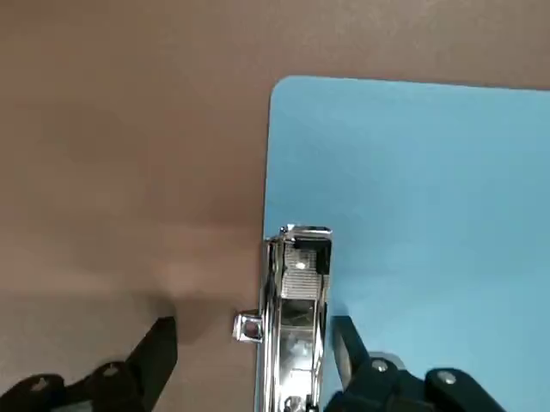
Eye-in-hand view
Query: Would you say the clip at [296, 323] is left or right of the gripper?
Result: right
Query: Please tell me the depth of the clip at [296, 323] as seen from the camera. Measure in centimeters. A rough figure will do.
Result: 15 cm
